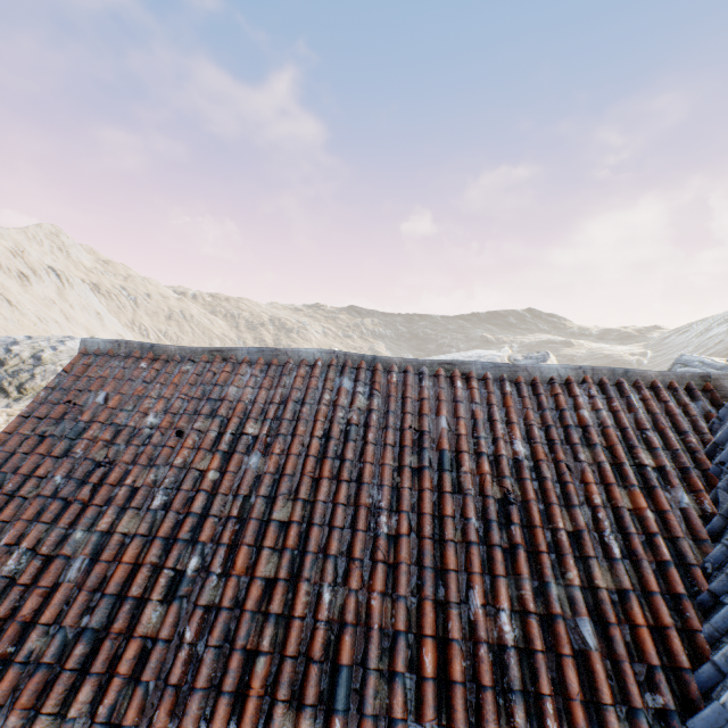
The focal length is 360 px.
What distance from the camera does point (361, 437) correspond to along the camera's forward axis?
3785 millimetres

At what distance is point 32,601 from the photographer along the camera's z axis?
2773mm

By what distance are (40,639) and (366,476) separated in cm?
266

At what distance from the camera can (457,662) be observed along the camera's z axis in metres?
2.44

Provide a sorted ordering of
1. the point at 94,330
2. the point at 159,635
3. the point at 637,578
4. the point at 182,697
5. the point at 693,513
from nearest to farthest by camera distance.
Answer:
the point at 182,697 < the point at 159,635 < the point at 637,578 < the point at 693,513 < the point at 94,330

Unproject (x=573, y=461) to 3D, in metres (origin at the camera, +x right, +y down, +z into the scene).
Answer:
(2.04, 0.94, 3.53)

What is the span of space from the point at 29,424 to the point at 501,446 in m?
5.03

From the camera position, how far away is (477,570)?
9.29ft

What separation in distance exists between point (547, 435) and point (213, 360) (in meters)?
4.02

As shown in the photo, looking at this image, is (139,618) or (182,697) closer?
(182,697)

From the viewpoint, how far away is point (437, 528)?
3.12 metres

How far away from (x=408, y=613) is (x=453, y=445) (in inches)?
61.1

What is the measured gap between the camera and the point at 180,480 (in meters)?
3.50

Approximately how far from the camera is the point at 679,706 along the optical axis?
230cm

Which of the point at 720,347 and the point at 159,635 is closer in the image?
the point at 159,635

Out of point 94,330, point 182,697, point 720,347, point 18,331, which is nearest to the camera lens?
point 182,697

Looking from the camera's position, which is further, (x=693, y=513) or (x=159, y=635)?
(x=693, y=513)

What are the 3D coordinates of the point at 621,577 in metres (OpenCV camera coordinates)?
(1.97, 1.63, 2.78)

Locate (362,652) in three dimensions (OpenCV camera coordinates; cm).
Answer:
(-1, 201, 253)

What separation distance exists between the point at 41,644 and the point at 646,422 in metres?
5.55

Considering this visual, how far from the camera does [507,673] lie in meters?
2.40

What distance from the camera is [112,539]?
3.07 meters

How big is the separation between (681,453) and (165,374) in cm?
563
